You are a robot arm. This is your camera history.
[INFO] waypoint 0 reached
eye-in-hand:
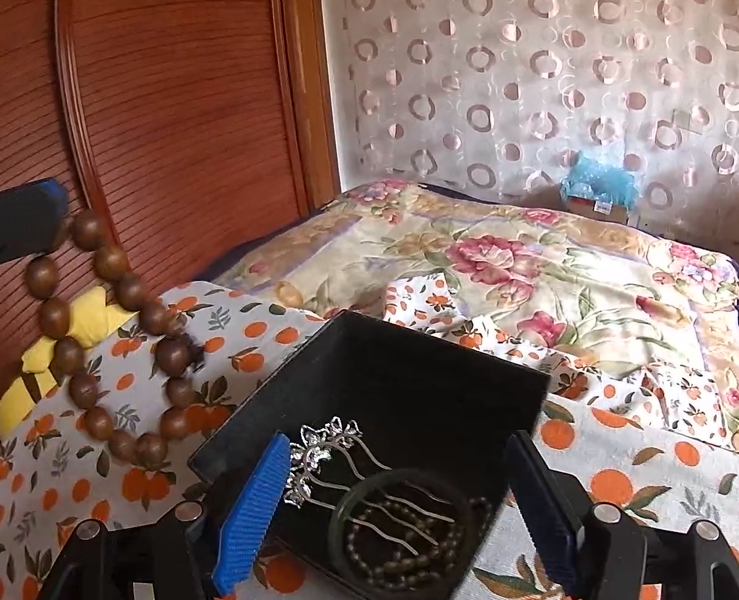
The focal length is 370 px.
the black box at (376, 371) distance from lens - 8.7 in.
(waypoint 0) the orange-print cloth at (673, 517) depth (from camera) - 5.1 in.
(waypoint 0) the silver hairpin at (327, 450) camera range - 7.8 in.
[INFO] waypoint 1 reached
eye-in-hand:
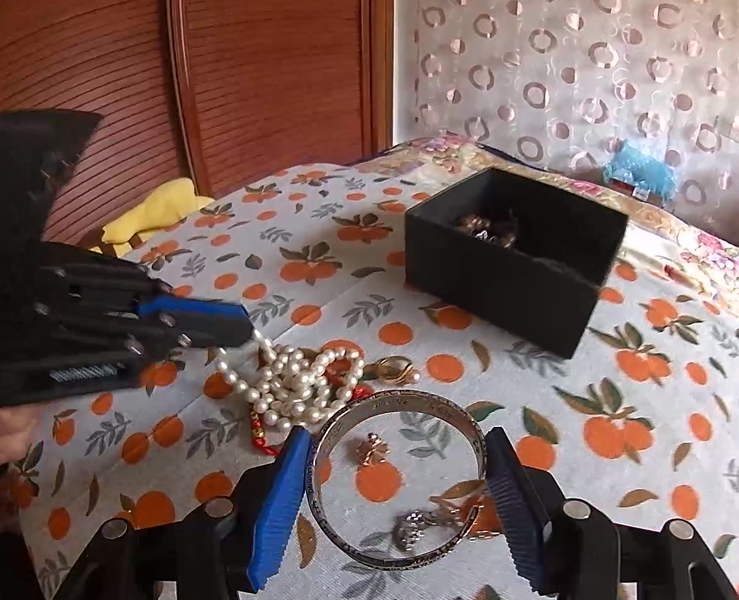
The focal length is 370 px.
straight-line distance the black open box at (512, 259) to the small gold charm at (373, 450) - 4.9 in.
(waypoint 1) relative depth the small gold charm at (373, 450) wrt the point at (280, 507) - 3.2 in.
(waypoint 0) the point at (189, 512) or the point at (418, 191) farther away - The point at (418, 191).
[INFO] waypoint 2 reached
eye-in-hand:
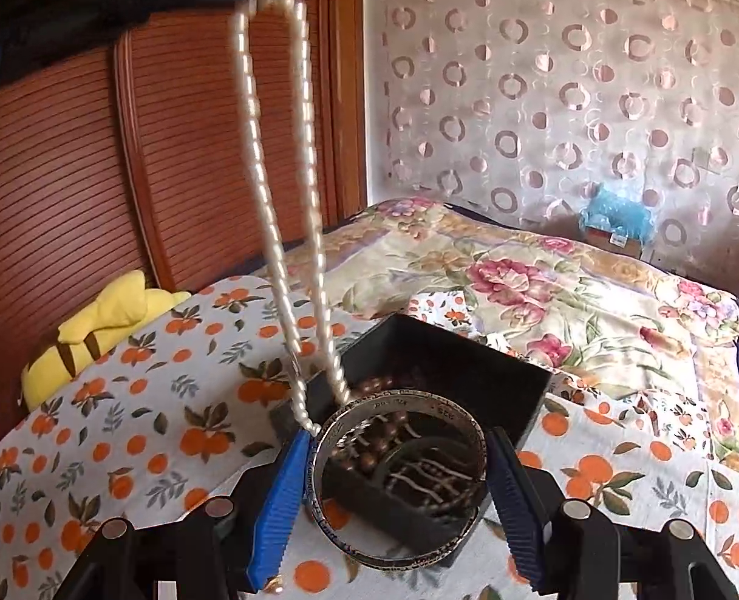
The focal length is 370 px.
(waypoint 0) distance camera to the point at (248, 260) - 36.6 in.
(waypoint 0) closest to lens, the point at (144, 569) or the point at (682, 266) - The point at (144, 569).
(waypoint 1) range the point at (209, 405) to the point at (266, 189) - 12.3 in.
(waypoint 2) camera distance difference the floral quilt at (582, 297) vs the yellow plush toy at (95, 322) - 14.5 in.
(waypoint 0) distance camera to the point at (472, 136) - 69.8 in.
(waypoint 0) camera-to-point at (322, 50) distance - 72.3 in.
